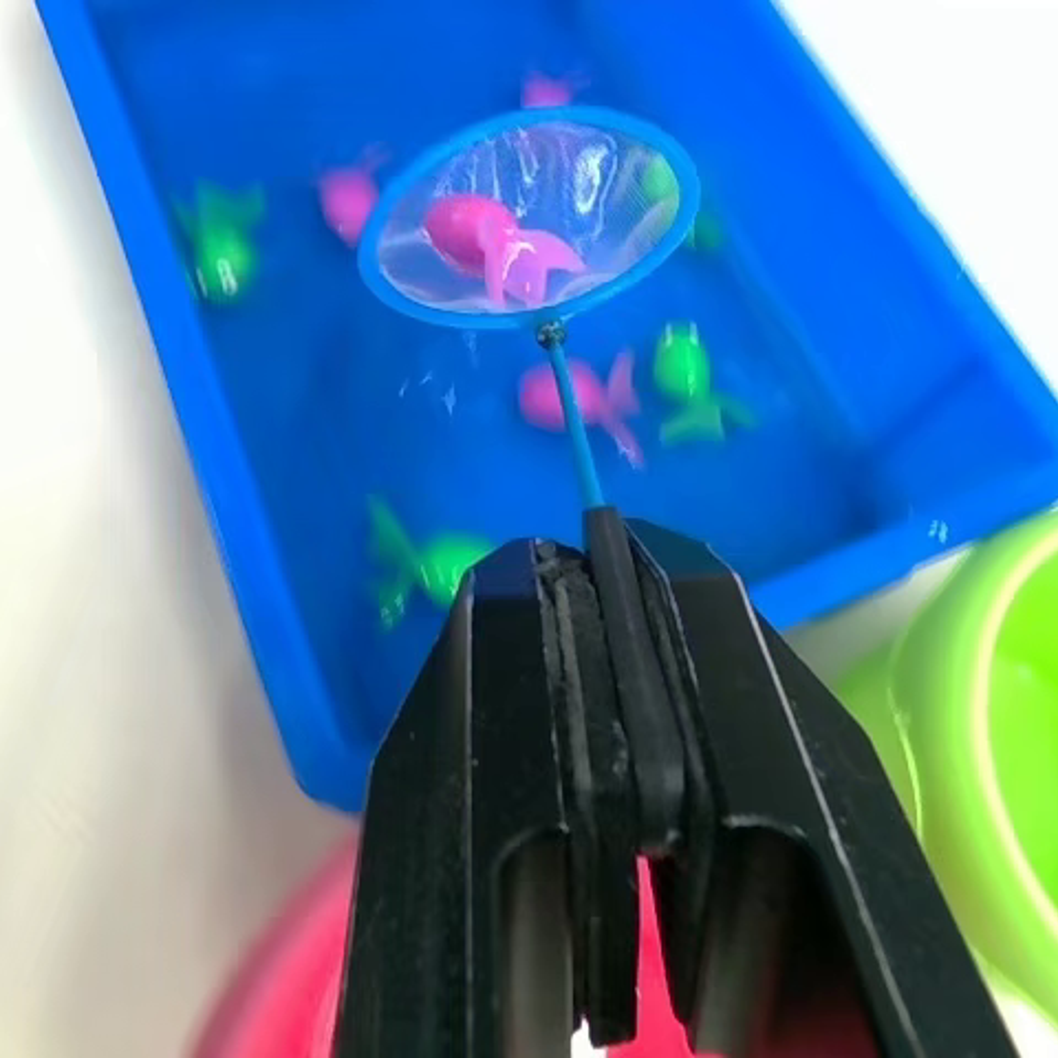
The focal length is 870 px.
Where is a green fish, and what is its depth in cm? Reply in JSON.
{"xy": [684, 364], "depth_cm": 24.8}
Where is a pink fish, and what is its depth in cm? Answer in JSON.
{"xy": [479, 236], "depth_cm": 19.7}
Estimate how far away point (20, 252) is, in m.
0.247
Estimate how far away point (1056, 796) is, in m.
0.217
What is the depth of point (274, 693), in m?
0.178
